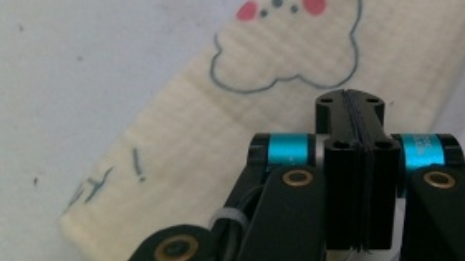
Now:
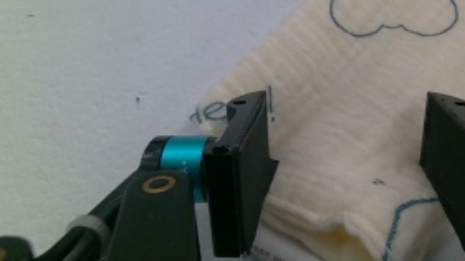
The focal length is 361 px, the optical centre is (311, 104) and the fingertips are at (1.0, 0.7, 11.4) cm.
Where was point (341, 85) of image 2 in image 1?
[226, 138]
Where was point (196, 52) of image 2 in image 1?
[95, 121]
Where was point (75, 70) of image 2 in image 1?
out of view
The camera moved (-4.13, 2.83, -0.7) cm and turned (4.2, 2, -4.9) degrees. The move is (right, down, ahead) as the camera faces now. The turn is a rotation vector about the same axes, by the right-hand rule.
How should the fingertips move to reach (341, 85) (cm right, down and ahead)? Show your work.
Same point in image 1: (226, 138)
Lens distortion: small
Without the rotation = (226, 138) rotated by (-4.2, -2, 4.9) degrees = (208, 157)
Disparity in x = 208 − 341 = -133 px
Pixels from centre = 208 − 311 = -103 px
Depth = (focal length × move right − pixels from centre × move ahead) / disparity = (361 × (-4.13) − (-103) × (-0.7)) / (-133) = (-1490.93 − 72.1) / (-133) = -1563.03 / (-133) = 11.8 cm
Right of the camera = (x − centre x) × depth / focal length = (341 − 311) × 11.8 / 361 = 1.0 cm
Down from the camera = (y − centre y) × depth / focal length = (85 − 104) × 11.8 / 361 = -0.6 cm
From the fingertips = (right, down, depth) − fingertips = (1.0, -0.6, 11.8) − (1.0, 0.7, 11.4) = (0.0, -1.3, 0.4) cm
Is that point where the fingertips would close? maybe
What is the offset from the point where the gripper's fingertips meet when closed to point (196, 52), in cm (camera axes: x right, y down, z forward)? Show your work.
Same point in image 1: (95, 121)
Lens distortion: small
Without the rotation = (95, 121) rotated by (-4.2, -2, 4.9) degrees = (75, 129)
Disparity in x = 75 − 196 = -121 px
Pixels from centre = 75 − 311 = -236 px
Depth = (focal length × move right − pixels from centre × move ahead) / disparity = (361 × (-4.13) − (-236) × (-0.7)) / (-121) = (-1490.93 − 165.2) / (-121) = -1656.13 / (-121) = 13.7 cm
Right of the camera = (x − centre x) × depth / focal length = (196 − 311) × 13.7 / 361 = -4.4 cm
Down from the camera = (y − centre y) × depth / focal length = (52 − 104) × 13.7 / 361 = -2.0 cm
From the fingertips = (right, down, depth) − fingertips = (-4.4, -2.0, 13.7) − (1.0, 0.7, 11.4) = (-5.4, -2.7, 2.3) cm
Is that point where the fingertips would close? no
